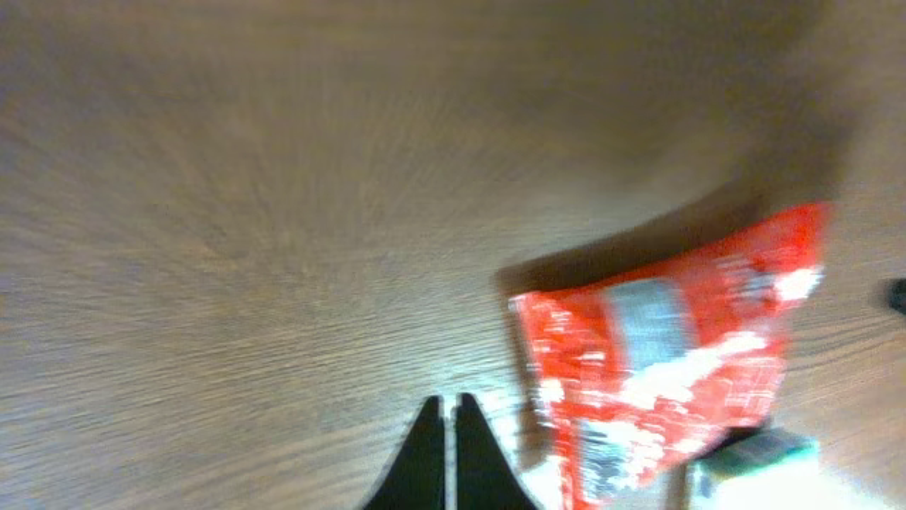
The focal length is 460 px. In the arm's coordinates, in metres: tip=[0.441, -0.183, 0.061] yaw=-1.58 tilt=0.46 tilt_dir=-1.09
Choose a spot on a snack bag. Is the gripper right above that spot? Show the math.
Snack bag: pixel (656, 342)
Where the gripper would land: (368, 304)
Error right in the image ≈ 0.102 m
Error up in the image ≈ -0.017 m
Image right, in the arm's axes = (cos(yaw), sin(yaw)) = (cos(-1.58), sin(-1.58)) = (-0.009, -1.000)
Image up, in the arm's axes = (-sin(yaw), cos(yaw)) = (1.000, -0.009)
Move = error right × image right + error up × image up = 0.102 × (-0.009, -1.000) + (-0.017) × (1.000, -0.009) = (-0.018, -0.102) m
Goal = tip + move = (0.441, -0.183) + (-0.018, -0.102) = (0.423, -0.285) m
Length of the move = √((-0.018)² + (-0.102)²) = 0.104 m
Lined up (within 0.02 m)? 0.104 ≥ 0.02, so no
